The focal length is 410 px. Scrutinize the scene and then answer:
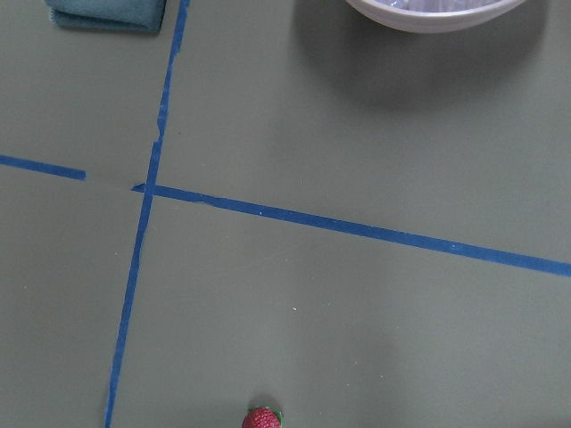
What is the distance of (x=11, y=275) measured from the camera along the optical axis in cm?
42.9

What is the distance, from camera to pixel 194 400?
386 mm

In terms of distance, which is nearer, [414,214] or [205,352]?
[414,214]

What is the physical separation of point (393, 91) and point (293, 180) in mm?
115

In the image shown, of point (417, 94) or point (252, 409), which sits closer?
point (417, 94)

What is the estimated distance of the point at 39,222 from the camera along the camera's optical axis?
1.387 ft

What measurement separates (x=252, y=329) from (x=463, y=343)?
18.0 centimetres

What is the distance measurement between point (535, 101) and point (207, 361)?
1.183 ft

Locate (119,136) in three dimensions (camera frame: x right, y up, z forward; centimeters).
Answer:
(-16.3, 7.5, 40.5)

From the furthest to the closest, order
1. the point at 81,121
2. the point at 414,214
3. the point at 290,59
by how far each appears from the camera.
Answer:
the point at 81,121 → the point at 290,59 → the point at 414,214

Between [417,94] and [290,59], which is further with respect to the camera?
[290,59]

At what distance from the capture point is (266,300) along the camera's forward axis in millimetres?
373

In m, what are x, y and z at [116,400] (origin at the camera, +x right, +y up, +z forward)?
(-0.166, -0.185, 0.403)

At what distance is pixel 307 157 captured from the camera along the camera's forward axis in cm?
36.6

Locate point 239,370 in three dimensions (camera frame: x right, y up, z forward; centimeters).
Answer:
(-4.2, -14.5, 37.8)

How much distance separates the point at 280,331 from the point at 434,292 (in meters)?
0.137

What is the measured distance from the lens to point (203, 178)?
386 mm

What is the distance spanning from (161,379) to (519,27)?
0.441 meters

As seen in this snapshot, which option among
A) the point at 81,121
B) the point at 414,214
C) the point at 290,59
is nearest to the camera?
the point at 414,214

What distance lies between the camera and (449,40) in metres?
0.342

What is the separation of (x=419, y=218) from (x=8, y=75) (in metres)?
0.440

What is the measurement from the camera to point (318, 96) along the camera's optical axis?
1.197ft

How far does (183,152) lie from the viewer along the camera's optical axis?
15.39 inches
